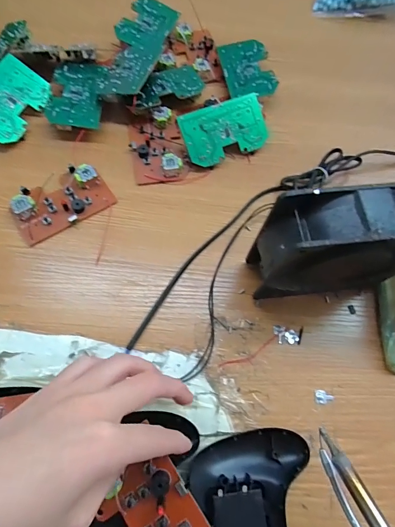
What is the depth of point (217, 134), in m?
0.354
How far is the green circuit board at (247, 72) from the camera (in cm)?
39.9
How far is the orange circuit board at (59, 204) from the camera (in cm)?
32.6
